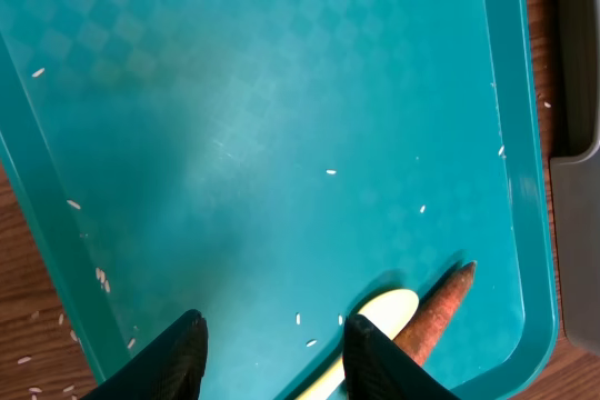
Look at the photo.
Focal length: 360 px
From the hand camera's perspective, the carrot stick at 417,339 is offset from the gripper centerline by 110 mm down.
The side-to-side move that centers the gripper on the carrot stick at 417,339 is 91 mm right.
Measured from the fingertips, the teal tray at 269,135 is 131 mm away.
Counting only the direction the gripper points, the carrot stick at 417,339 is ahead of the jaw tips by 98 mm.
